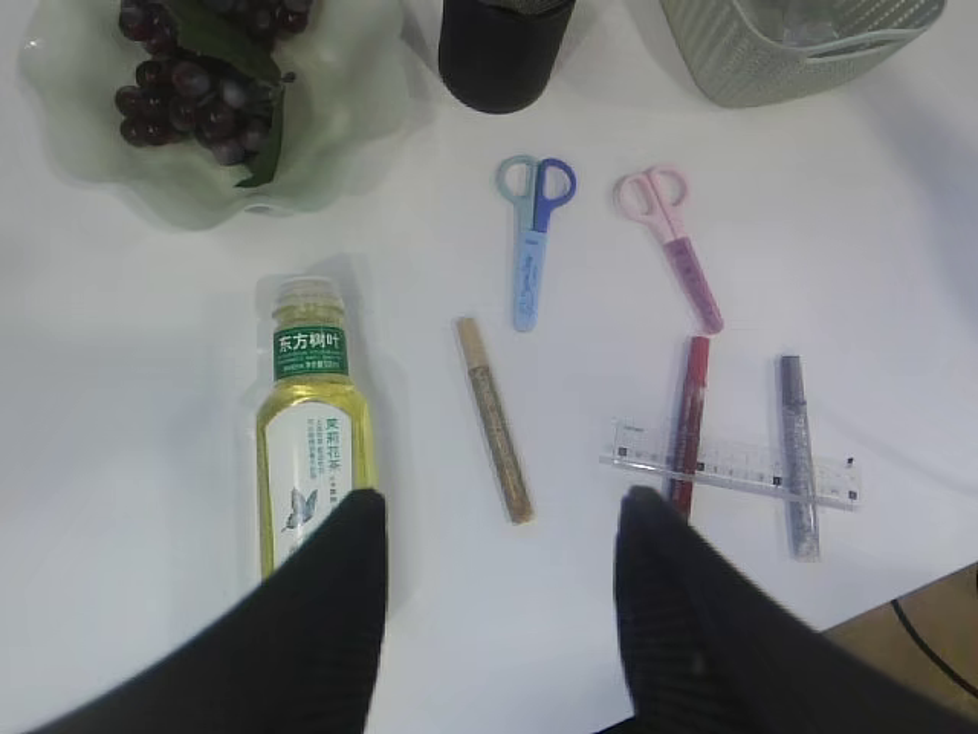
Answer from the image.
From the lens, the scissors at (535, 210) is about 49.8 centimeters away.
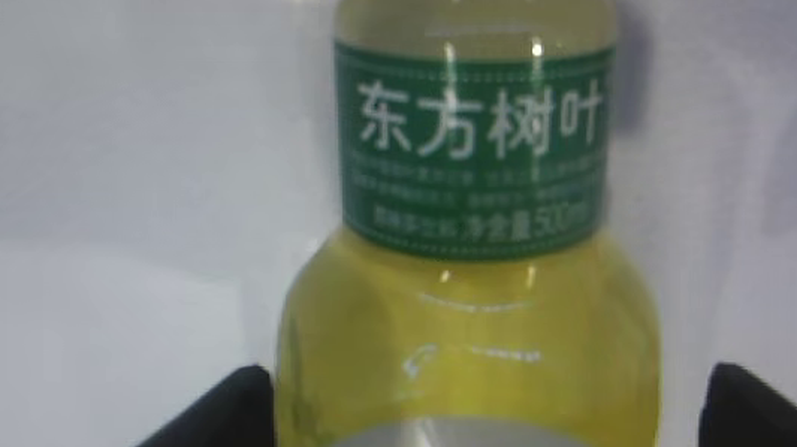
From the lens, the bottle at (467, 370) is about 9.6 centimeters away.
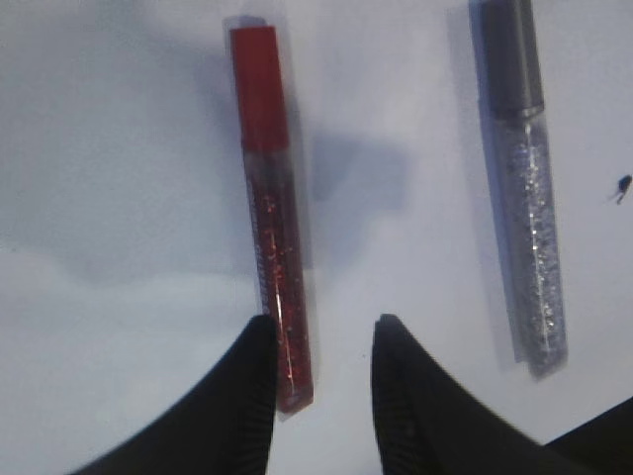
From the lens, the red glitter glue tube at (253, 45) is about 12.7 centimeters away.
